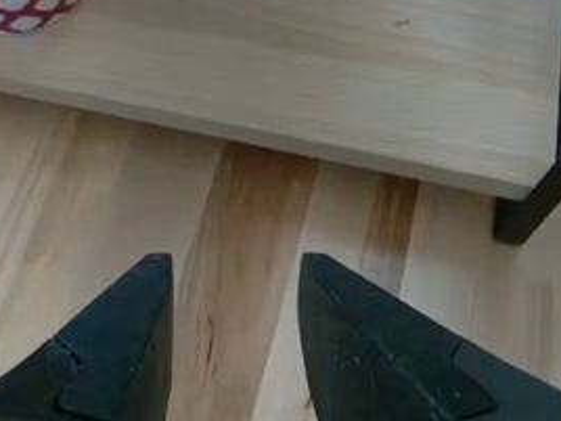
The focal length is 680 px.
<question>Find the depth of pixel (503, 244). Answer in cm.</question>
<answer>29.8</answer>
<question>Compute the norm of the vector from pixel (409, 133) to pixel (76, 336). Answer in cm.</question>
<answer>21.4</answer>
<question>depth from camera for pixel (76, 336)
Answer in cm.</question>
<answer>7.4</answer>
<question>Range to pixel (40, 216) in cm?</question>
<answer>29.8</answer>
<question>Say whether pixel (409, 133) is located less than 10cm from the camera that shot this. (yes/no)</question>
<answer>No.</answer>
